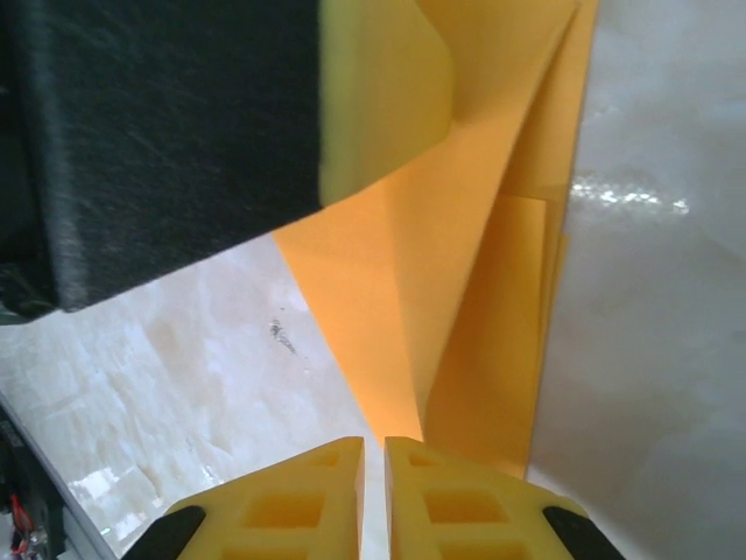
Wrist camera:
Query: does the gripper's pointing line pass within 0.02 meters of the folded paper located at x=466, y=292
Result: no
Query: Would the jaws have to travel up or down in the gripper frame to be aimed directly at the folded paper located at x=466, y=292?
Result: up
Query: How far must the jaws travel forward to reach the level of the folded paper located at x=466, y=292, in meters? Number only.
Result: 0.02
